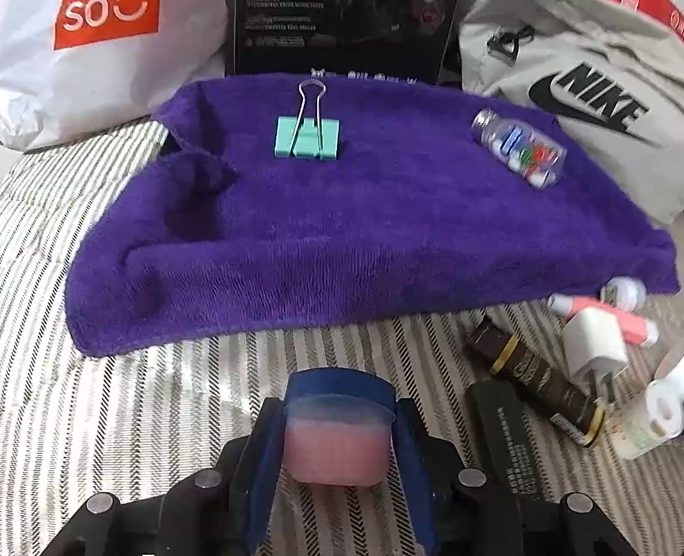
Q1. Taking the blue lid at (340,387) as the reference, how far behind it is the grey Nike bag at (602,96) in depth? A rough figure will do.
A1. 151 mm

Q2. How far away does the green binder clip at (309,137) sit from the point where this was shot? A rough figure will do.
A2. 232 mm

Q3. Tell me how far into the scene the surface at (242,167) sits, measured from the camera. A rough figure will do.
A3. 222 mm

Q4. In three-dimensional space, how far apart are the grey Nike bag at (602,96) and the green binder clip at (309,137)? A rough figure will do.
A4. 286 mm

